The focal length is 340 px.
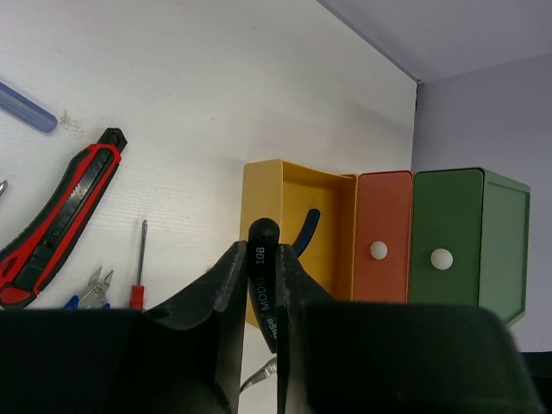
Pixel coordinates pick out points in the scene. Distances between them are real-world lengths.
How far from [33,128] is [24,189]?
4.7 cm

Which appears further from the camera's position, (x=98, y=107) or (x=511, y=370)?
(x=98, y=107)

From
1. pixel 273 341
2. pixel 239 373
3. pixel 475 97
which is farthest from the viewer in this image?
pixel 475 97

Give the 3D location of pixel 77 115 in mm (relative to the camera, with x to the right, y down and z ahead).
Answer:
(-161, -80, 275)

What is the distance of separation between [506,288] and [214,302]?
16.54 inches

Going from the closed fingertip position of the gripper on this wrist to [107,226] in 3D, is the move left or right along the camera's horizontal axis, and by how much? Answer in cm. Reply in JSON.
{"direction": "left", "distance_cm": 14.0}

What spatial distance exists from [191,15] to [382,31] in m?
0.378

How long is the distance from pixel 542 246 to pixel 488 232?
347 millimetres

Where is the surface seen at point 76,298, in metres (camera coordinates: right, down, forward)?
(-0.162, 0.071, 0.275)

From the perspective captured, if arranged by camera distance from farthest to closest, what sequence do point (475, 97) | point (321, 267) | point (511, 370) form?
point (475, 97)
point (321, 267)
point (511, 370)

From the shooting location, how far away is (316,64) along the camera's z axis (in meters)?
0.481

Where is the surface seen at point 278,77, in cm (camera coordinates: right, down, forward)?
(0.7, -17.3, 42.9)

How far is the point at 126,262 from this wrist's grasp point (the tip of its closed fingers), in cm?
20.6

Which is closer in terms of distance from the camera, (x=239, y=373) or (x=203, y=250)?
(x=239, y=373)

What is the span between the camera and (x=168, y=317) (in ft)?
0.227

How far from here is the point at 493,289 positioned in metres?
0.354

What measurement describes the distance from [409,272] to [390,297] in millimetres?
39

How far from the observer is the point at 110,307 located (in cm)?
30.0

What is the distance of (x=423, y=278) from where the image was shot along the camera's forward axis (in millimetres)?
362

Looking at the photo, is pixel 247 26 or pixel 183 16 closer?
pixel 183 16

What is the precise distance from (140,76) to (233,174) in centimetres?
13.7

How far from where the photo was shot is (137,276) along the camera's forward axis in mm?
314

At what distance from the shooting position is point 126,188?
305 mm

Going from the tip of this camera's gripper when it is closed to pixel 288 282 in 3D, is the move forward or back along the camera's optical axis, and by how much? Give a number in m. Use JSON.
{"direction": "back", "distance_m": 0.053}

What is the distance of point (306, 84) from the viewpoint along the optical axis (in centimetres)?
46.7

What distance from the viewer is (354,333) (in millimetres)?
32

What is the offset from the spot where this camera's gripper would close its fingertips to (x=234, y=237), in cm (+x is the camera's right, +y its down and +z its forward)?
(-3.9, 1.2, 24.2)
